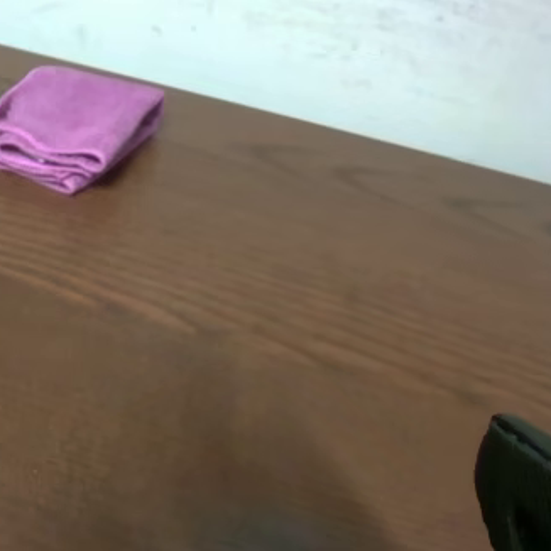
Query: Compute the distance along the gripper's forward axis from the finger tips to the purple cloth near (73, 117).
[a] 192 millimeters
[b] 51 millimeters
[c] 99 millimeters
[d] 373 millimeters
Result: [d]
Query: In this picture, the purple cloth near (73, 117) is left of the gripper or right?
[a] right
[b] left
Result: [b]
